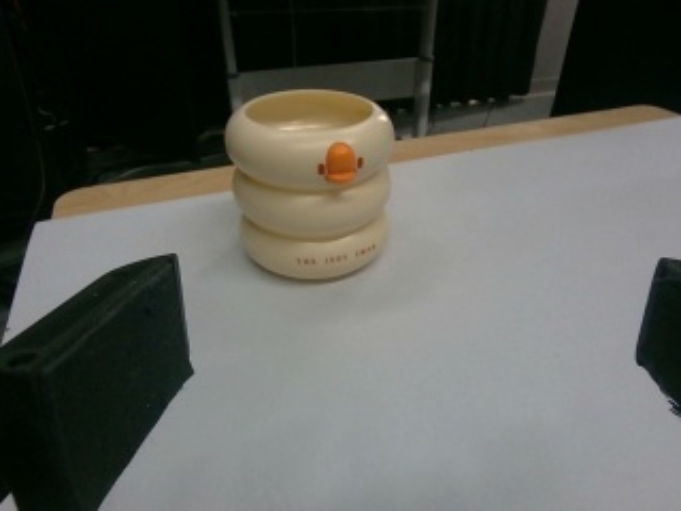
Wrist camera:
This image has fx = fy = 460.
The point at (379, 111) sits 28.6 cm from the camera.
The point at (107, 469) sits 6.8 cm from the camera.
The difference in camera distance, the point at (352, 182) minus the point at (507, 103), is -226.5 cm.
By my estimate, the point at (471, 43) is 227.5 cm from the camera.
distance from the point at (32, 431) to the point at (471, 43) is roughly 256.3 cm
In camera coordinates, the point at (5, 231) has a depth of 131.2 cm.
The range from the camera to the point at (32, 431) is 5.8 cm.
